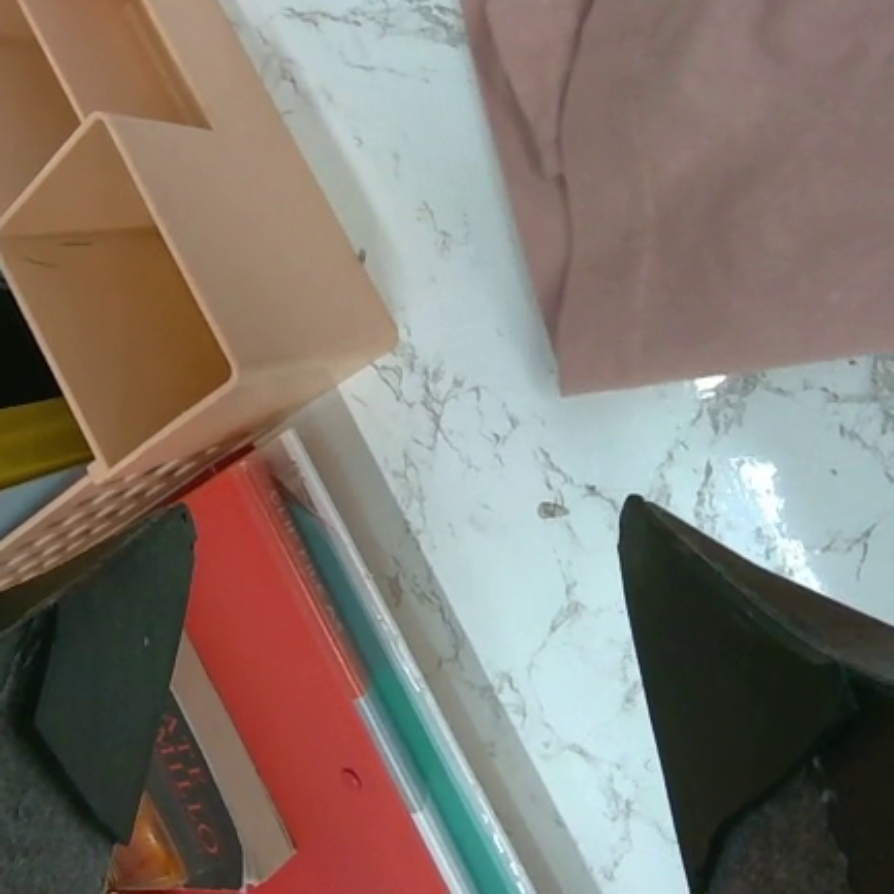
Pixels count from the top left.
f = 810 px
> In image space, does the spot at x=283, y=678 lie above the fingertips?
No.
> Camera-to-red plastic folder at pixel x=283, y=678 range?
Close to 28.6 cm.
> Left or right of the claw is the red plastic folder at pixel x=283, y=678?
Left, I think.
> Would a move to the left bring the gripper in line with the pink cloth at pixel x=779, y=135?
no
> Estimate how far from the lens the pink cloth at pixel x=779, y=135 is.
I'd estimate 21.9 cm.
